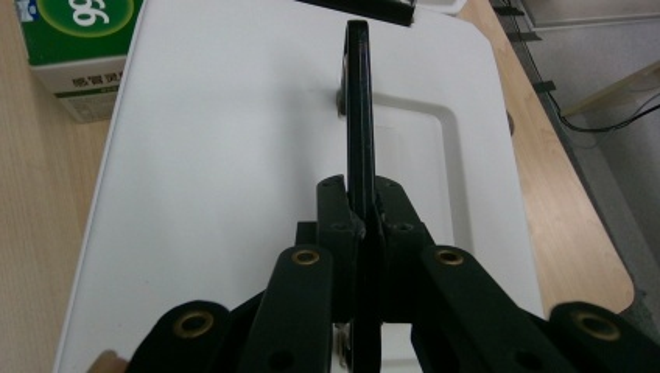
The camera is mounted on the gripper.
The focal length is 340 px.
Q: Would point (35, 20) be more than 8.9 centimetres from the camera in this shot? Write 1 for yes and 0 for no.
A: 1
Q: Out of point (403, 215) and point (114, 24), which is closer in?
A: point (403, 215)
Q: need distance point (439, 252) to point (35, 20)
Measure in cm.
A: 27.4
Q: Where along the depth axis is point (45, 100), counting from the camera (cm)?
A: 26.7
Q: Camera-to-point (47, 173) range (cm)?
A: 25.4
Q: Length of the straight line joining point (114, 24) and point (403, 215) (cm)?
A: 24.2
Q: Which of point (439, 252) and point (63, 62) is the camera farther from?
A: point (63, 62)
